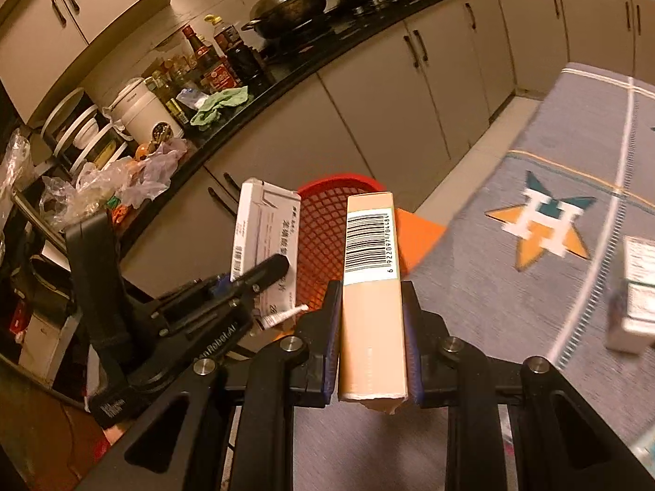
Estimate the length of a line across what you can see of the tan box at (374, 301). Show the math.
True span ≈ 2.3 cm
Opposite edges: (342, 301), (401, 301)
Span in the image = 401 - 342 = 59 px
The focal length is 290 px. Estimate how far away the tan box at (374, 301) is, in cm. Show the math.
Distance from the camera = focal length · true span / span in the image = 290 · 2.3 / 59 = 11.3 cm
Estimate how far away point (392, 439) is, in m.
0.159
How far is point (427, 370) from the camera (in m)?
0.072
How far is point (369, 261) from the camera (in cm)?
11.7
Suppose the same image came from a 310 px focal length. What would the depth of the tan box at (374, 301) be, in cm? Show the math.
Distance from the camera = focal length · true span / span in the image = 310 · 2.3 / 59 = 12.1 cm
